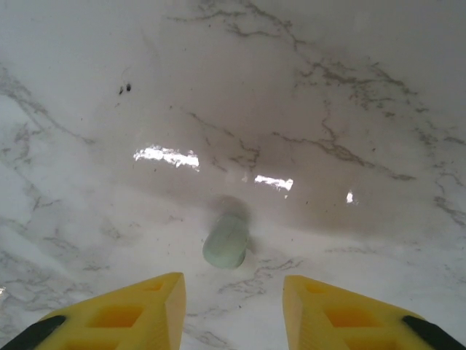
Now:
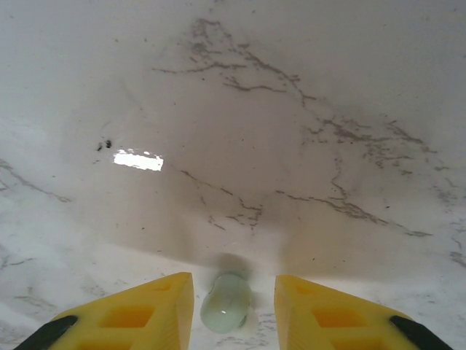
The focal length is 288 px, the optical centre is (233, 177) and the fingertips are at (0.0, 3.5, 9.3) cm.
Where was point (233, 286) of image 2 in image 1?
[233, 225]
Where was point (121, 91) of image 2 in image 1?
[140, 38]
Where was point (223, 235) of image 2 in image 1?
[225, 177]
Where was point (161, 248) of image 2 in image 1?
[170, 189]
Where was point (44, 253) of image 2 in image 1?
[70, 195]
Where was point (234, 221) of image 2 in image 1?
[235, 163]
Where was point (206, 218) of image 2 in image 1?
[210, 159]
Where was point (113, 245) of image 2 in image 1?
[129, 187]
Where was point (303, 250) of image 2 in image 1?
[297, 193]
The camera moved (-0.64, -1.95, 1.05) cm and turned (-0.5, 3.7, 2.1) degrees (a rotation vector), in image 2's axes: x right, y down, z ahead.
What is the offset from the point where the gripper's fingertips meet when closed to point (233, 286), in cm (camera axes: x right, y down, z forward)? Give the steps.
Match in image 1: (233, 225)
Lens distortion: small
With the camera's turn undone = (233, 225) rotated by (0.5, -3.7, -2.1) degrees = (216, 223)
Parallax in y = 223 - 286 = -63 px
Pixels from centre = 223 - 177 = 46 px
Depth = (focal length * move down - pixels from centre * move ahead) / parallax = (288 * (-1.95) - 46 * 1.05) / (-63) = (-561.6 - 48.3) / (-63) = -609.9 / (-63) = 9.7 cm
Right of the camera = (x - centre x) * depth / focal length = (233 - 233) * 9.7 / 288 = 0.0 cm
Down from the camera = (y - centre y) * depth / focal length = (286 - 177) * 9.7 / 288 = 3.7 cm
Offset = (right, down, depth) - fingertips = (0.0, 3.7, 9.7) - (0.0, 3.5, 9.3) = (0.0, 0.2, 0.4) cm
Is that point where the fingertips would close? yes
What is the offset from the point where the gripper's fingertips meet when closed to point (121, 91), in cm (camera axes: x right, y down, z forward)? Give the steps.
Match in image 1: (140, 38)
Lens distortion: small
With the camera's turn undone = (140, 38) rotated by (0.5, -3.7, -2.1) degrees = (113, 35)
Parallax in y = 35 - 91 = -56 px
Pixels from centre = 35 - 177 = -142 px
Depth = (focal length * move down - pixels from centre * move ahead) / parallax = (288 * (-1.95) - (-142) * 1.05) / (-56) = (-561.6 - (-149.1)) / (-56) = -412.5 / (-56) = 7.4 cm
Right of the camera = (x - centre x) * depth / focal length = (121 - 233) * 7.4 / 288 = -2.9 cm
Down from the camera = (y - centre y) * depth / focal length = (91 - 177) * 7.4 / 288 = -2.2 cm
Offset = (right, down, depth) - fingertips = (-2.9, -2.2, 7.4) - (0.0, 3.5, 9.3) = (-2.9, -5.7, -1.9) cm
Is that point where the fingertips would close? no
